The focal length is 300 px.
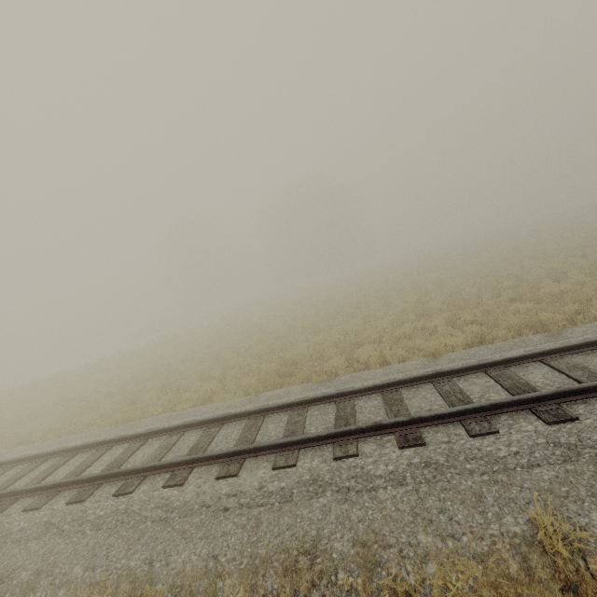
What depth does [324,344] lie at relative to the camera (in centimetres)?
1237

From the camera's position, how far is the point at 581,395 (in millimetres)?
4688

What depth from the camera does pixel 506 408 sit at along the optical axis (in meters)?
4.89

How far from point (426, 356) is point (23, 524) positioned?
9.86 m

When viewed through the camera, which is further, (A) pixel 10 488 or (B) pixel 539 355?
(A) pixel 10 488

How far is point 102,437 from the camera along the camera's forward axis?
8.95 meters

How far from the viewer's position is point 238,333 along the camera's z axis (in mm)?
21203

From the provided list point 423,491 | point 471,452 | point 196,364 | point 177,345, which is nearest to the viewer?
point 423,491

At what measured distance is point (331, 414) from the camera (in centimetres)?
641

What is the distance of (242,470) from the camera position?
538 centimetres

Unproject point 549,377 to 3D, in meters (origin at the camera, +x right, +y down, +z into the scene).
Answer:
(4.66, 1.46, 5.54)

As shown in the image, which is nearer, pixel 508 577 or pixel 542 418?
pixel 508 577

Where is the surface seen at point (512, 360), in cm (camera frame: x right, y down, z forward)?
(448, 130, 624)

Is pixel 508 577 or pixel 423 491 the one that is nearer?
pixel 508 577

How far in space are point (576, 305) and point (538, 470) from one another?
7373mm

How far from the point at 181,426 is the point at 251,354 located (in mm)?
7495

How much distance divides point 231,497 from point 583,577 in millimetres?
4355

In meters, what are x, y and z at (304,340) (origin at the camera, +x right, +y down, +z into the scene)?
(0.30, 2.11, 14.80)

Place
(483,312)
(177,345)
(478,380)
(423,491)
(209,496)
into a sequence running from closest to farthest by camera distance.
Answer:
(423,491), (209,496), (478,380), (483,312), (177,345)

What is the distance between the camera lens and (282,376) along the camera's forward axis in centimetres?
1120
